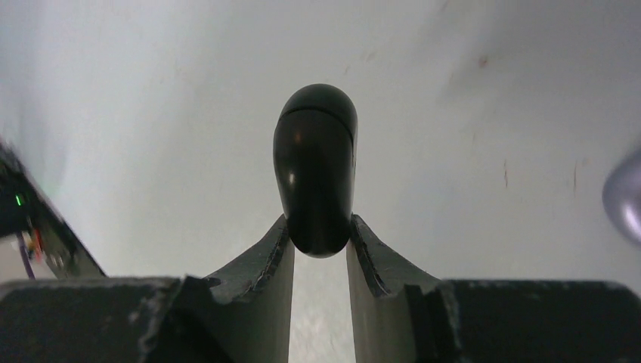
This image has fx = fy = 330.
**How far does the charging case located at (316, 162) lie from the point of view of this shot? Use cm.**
9.1 cm

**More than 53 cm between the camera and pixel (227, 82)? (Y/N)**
N

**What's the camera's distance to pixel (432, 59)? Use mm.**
166 mm

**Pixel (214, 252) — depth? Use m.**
0.295 m

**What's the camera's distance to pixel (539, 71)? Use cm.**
14.7 cm

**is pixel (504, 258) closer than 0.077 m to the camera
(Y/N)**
N

